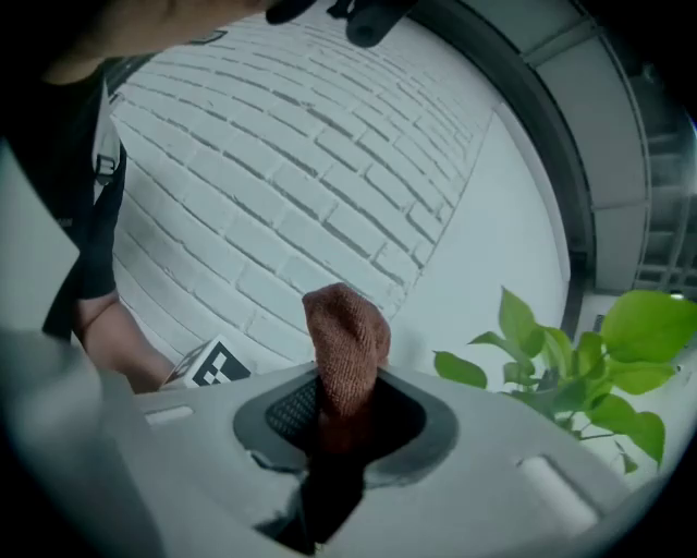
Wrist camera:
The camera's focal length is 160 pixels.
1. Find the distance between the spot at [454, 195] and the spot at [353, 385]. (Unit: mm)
502 mm
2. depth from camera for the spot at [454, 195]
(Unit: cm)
38.0 cm
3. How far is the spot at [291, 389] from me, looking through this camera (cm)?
6.3 cm
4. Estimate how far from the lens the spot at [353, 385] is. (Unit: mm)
72 mm
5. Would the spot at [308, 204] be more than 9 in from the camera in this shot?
yes
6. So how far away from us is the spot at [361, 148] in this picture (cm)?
30.1 cm
